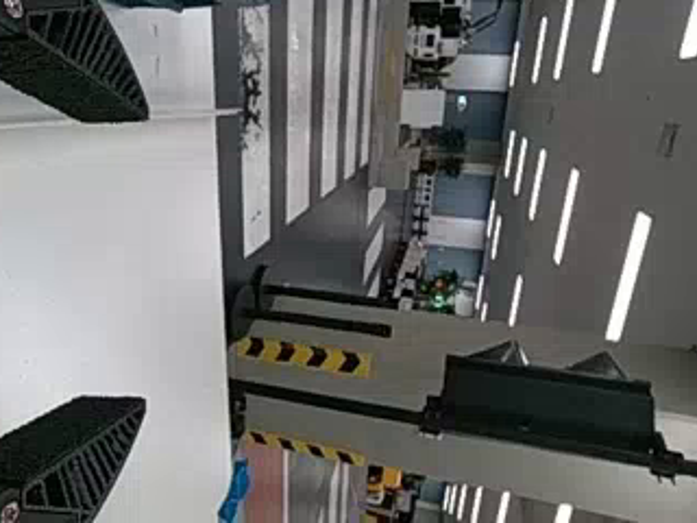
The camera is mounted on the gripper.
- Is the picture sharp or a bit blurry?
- A bit blurry and grainy.
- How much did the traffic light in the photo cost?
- The photo doesn't show what it cost, so I can't tell.
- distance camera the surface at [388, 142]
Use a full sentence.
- The camera sees the surface at [388, 142] at a depth of 7.20 m.
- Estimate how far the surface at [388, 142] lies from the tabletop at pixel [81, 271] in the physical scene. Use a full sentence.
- The straight-line distance between the tabletop at pixel [81, 271] and the surface at [388, 142] is 7.03 m.
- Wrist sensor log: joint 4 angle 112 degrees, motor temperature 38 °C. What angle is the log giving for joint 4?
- Joint 4 is at 112 degrees.
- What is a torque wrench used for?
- It tightens a bolt or nut to a set amount of torque.
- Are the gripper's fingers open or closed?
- Open, with a wide gap.
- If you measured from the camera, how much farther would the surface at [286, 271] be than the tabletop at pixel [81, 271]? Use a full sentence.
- Taking the tabletop at pixel [81, 271] as the reference, the surface at [286, 271] is farther away by 3.10 m.
